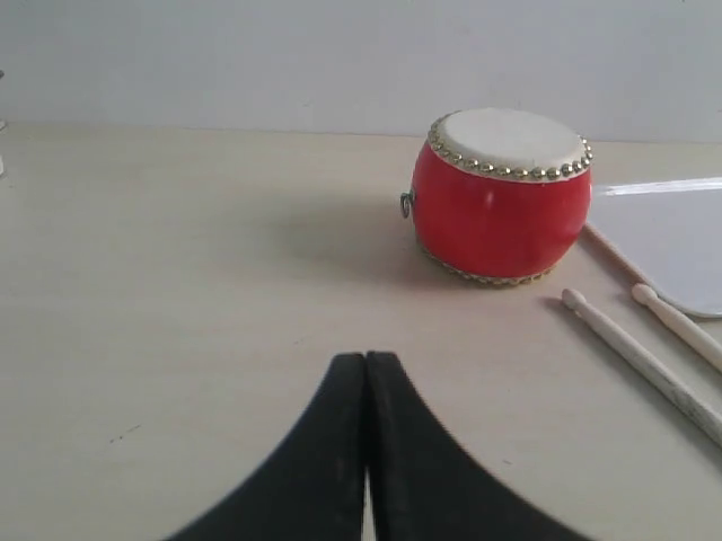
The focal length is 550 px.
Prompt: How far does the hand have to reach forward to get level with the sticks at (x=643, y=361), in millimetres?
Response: about 221 mm

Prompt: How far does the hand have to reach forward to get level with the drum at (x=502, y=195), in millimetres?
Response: about 271 mm

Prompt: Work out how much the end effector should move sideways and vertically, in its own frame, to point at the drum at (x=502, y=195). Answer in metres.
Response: right: 0.097 m / down: 0.030 m

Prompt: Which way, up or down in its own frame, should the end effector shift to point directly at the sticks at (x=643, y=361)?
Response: down

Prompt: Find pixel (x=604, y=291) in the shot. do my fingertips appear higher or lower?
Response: lower

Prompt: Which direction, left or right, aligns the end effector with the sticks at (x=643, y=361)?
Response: right

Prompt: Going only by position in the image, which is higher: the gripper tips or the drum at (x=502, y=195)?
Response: the drum at (x=502, y=195)

